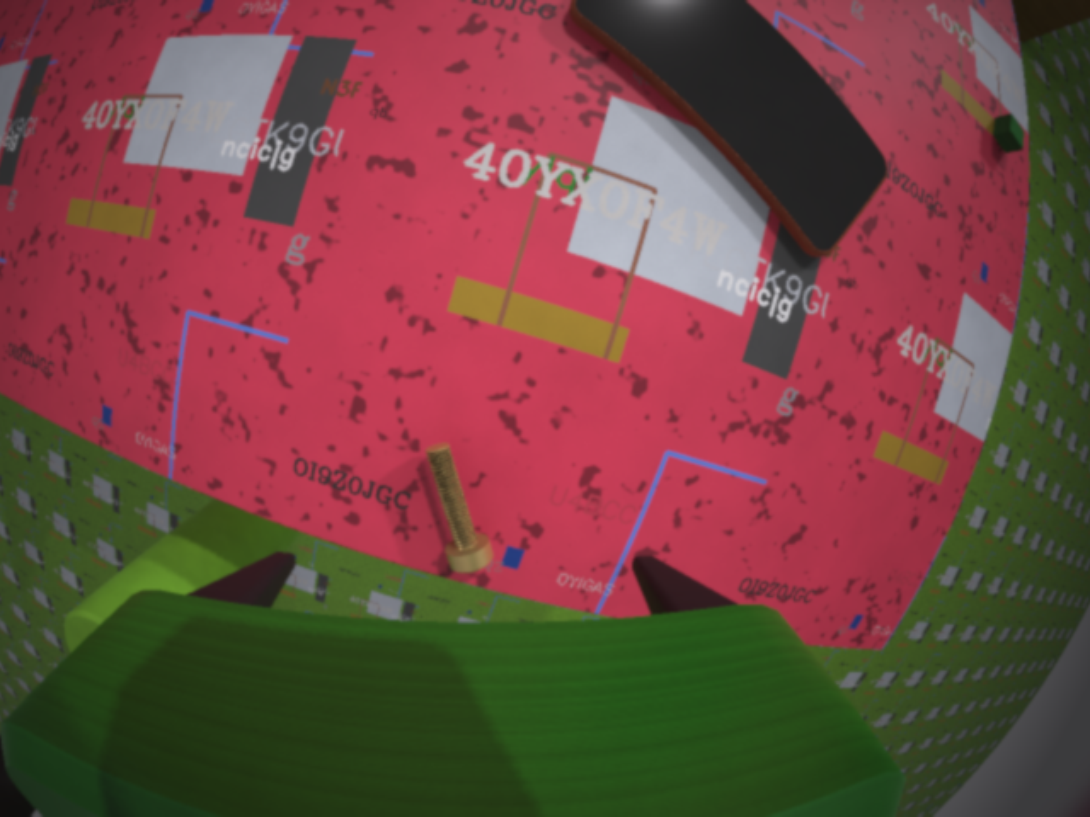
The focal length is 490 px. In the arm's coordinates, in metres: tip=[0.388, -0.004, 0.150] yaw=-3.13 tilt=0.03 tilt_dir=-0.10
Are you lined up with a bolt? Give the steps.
Bolt: at (465, 543)
Going straight down, the gripper lands at: (472, 493)
Gap right in the image ≈ -0.002 m
Gap up in the image ≈ -0.016 m
Image right, in the arm's axes = (cos(yaw), sin(yaw)) = (cos(-3.13), sin(-3.13)) = (-1.000, -0.012)
Image up, in the arm's axes = (-sin(yaw), cos(yaw)) = (0.012, -1.000)
Move = gap right × image right + gap up × image up = -0.002 × (-1.000, -0.012) + (-0.016) × (0.012, -1.000) = (0.002, 0.016) m
Target = tip + move = (0.388, -0.004) + (0.002, 0.016) = (0.390, 0.012) m
Distance to move = √(0.002² + 0.016²) = 0.016 m
Lined up (within 0.02 m)? 0.016 < 0.02, so yes
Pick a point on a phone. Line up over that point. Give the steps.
Phone: at (750, 106)
Going straight down, the gripper lands at: (472, 493)
Gap right in the image ≈ 0.117 m
Gap up in the image ≈ 0.167 m
Image right, in the arm's axes = (cos(yaw), sin(yaw)) = (cos(-3.13), sin(-3.13)) = (-1.000, -0.012)
Image up, in the arm's axes = (-sin(yaw), cos(yaw)) = (0.012, -1.000)
Move = gap right × image right + gap up × image up = 0.117 × (-1.000, -0.012) + 0.167 × (0.012, -1.000) = (-0.115, -0.168) m
Target = tip + move = (0.388, -0.004) + (-0.115, -0.168) = (0.273, -0.172) m
Distance to move = √((-0.115)² + (-0.168)²) = 0.204 m
Lined up to begin with (within 0.02 m)? 0.204 ≥ 0.02, so no
